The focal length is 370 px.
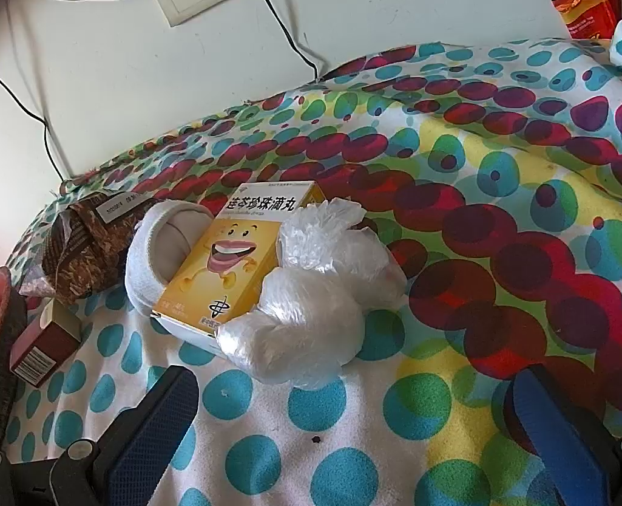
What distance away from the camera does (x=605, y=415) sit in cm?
8.2

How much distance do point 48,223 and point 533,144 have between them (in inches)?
22.30

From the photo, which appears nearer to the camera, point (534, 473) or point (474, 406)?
point (534, 473)

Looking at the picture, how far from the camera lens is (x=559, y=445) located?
0.218ft

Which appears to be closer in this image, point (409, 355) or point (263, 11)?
point (409, 355)

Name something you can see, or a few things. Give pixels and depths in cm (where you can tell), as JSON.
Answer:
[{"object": "clear crumpled plastic bag", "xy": [309, 316]}, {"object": "polka-dot cloth", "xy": [295, 455], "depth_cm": 12.0}, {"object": "brown snack wrapper", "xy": [84, 243], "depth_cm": 20.9}, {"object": "small red box", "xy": [44, 352], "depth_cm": 20.5}, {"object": "white sock", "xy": [156, 243], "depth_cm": 17.0}]

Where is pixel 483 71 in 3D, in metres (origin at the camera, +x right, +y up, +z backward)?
(0.132, 0.145, -0.247)

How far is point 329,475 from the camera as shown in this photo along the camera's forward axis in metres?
0.110

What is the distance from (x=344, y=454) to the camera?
4.45 inches

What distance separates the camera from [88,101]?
1.232ft

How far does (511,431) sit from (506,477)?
15mm

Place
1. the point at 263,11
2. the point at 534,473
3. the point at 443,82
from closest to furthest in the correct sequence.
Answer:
the point at 534,473 → the point at 443,82 → the point at 263,11

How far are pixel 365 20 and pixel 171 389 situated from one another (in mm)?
325

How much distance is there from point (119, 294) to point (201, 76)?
9.46 inches

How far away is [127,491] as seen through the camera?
65 mm

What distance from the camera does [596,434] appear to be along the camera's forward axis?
0.193 feet

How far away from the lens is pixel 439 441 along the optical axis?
0.103 meters

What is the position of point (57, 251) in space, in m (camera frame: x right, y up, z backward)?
(-0.182, 0.002, -0.223)
